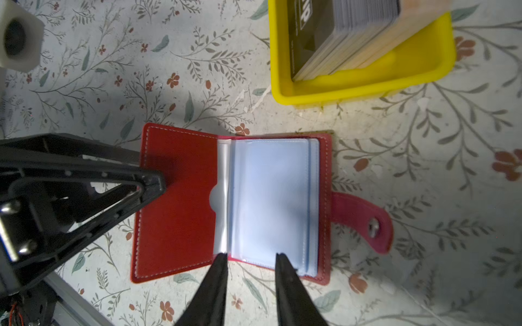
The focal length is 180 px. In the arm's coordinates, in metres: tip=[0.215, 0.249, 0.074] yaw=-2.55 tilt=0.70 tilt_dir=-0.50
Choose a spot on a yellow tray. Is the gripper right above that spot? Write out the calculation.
Yellow tray: pixel (421, 60)
Going straight down, the gripper lands at: (276, 235)
Offset right in the image ~ 0.094 m
Offset up in the image ~ 0.104 m
Image right, in the arm's axes = (cos(yaw), sin(yaw)) = (cos(-2.55), sin(-2.55)) = (-0.830, -0.558)
Image up, in the arm's axes = (-sin(yaw), cos(yaw)) = (0.558, -0.830)
Move = offset right * image right + offset up * image up = 0.094 * (-0.830, -0.558) + 0.104 * (0.558, -0.830) = (-0.020, -0.139) m
Target = tip + move = (0.215, 0.249) + (-0.020, -0.139) = (0.195, 0.110) m
Length of the move = sqrt((-0.020)**2 + (-0.139)**2) = 0.140 m
Lined up (within 0.02 m)? 0.140 >= 0.02, so no
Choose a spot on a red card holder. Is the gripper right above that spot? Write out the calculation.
Red card holder: pixel (174, 224)
Going straight down, the gripper lands at: (276, 235)
Offset right in the image ~ -0.071 m
Offset up in the image ~ 0.009 m
Image right, in the arm's axes = (cos(yaw), sin(yaw)) = (cos(-2.55), sin(-2.55)) = (-0.830, -0.558)
Image up, in the arm's axes = (-sin(yaw), cos(yaw)) = (0.558, -0.830)
Move = offset right * image right + offset up * image up = -0.071 * (-0.830, -0.558) + 0.009 * (0.558, -0.830) = (0.064, 0.032) m
Target = tip + move = (0.215, 0.249) + (0.064, 0.032) = (0.279, 0.281) m
Length of the move = sqrt(0.064**2 + 0.032**2) = 0.072 m
Lined up (within 0.02 m)? 0.072 >= 0.02, so no
